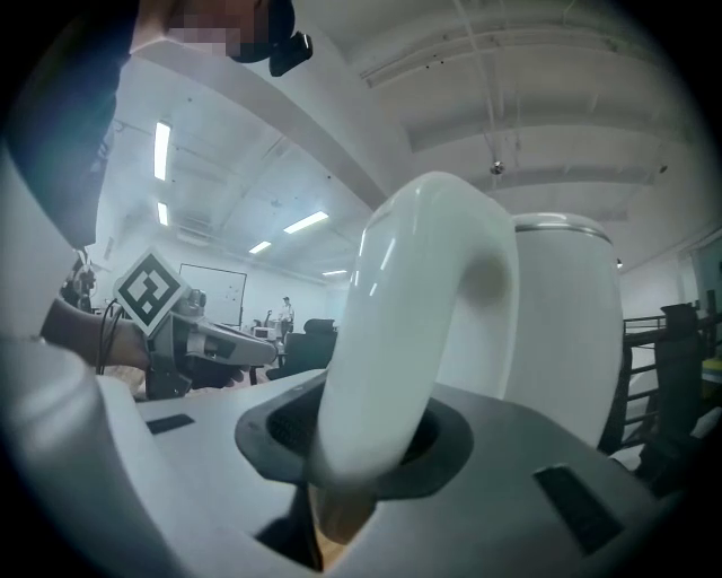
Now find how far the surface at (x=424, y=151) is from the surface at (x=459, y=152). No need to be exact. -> 0.56 metres
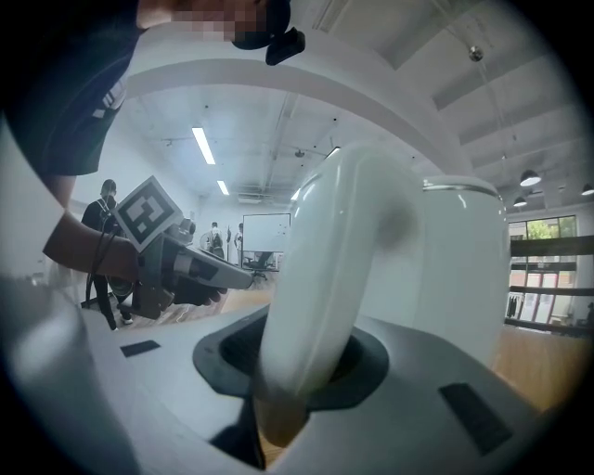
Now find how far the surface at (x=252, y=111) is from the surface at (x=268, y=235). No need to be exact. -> 2.69 metres
